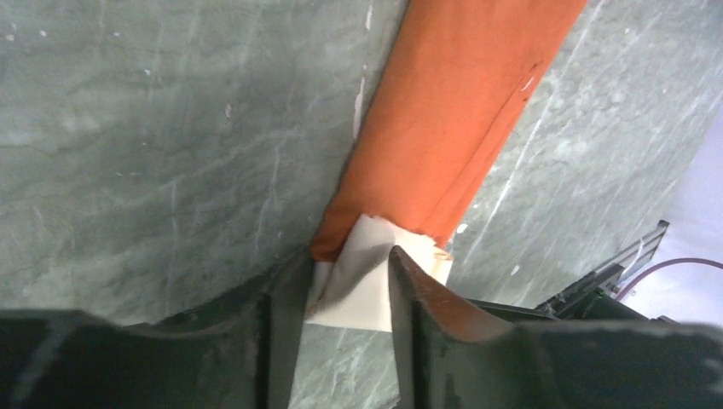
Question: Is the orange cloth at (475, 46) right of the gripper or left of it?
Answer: right

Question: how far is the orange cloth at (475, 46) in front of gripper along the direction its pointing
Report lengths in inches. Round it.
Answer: 2 in

